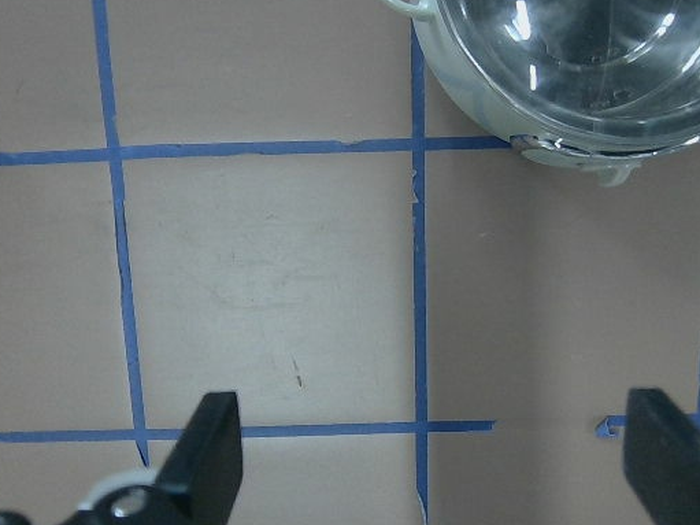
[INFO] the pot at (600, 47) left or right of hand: Right.
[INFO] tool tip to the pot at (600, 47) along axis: 12.6 in.
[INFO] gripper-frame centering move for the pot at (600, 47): Right 5.2 in, up 4.6 in.
